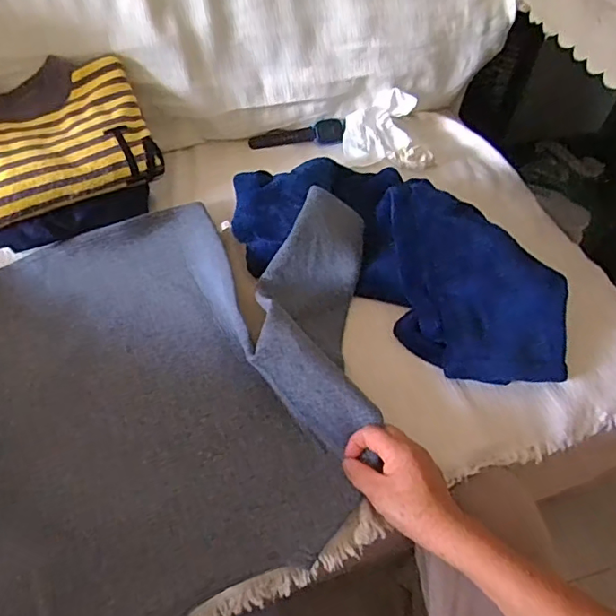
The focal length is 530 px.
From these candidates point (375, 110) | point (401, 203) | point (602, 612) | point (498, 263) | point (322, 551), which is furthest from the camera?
point (375, 110)

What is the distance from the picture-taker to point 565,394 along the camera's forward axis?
61.9cm

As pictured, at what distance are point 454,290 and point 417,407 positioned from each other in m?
0.141

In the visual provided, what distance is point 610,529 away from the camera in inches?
44.92

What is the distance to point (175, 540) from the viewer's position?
480 millimetres

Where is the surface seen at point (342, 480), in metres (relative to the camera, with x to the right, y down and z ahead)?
(0.033, 0.166, 0.528)

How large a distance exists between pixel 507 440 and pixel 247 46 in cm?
62.6

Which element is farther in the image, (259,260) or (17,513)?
(259,260)

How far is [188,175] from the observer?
81.6 centimetres

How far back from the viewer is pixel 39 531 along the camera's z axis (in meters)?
0.429

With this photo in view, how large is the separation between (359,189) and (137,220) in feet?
1.040

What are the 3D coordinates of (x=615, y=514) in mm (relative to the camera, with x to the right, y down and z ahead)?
(622, 416, 1133)

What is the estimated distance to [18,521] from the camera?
0.423m

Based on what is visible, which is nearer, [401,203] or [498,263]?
[498,263]

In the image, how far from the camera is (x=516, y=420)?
23.45 inches

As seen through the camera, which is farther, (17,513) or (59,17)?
(59,17)

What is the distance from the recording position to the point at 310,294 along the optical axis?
660mm

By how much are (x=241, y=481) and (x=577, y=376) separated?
0.396 m

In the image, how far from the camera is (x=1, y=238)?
628mm

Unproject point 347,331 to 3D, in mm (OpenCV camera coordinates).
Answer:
(47, 27, 645)

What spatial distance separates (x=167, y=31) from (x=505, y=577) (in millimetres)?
723

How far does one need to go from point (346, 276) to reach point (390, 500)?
0.284 m

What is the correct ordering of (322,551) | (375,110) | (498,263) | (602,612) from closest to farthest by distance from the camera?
1. (602,612)
2. (322,551)
3. (498,263)
4. (375,110)
